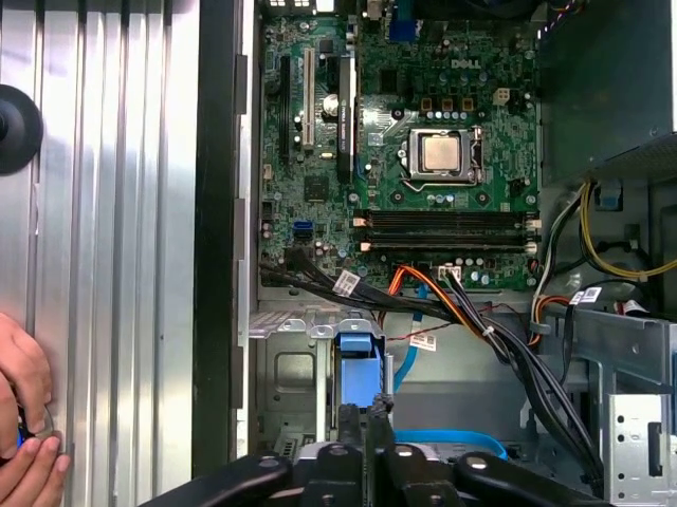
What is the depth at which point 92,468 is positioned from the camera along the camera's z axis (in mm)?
380

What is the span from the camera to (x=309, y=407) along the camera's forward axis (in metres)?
0.376

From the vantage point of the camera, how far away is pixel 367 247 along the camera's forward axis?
345mm

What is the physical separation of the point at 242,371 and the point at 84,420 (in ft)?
0.866

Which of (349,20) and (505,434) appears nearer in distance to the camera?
(349,20)

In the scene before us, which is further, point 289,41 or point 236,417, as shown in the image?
point 289,41

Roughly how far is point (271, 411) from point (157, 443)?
110 mm

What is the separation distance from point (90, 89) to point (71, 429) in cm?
31.6

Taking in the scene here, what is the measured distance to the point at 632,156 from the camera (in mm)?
276

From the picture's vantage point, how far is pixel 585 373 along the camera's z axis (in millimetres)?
368

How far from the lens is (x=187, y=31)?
1.279 feet

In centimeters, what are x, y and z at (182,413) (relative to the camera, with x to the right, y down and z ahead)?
(-14.1, 14.1, 37.9)

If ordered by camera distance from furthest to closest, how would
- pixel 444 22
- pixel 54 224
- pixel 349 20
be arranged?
1. pixel 54 224
2. pixel 444 22
3. pixel 349 20

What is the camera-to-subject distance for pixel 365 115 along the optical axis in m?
0.371

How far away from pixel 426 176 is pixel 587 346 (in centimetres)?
18.1

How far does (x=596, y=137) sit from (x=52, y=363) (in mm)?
491

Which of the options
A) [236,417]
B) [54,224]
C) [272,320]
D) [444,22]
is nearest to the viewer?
[236,417]

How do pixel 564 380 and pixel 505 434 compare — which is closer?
pixel 564 380

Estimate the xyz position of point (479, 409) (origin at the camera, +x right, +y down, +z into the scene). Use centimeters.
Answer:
(13.0, 13.7, 38.1)

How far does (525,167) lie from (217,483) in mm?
360

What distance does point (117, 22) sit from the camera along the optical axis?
0.389m

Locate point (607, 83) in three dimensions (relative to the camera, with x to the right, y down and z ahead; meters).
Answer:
(0.186, -0.121, 0.285)

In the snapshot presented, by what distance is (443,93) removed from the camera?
0.370 m
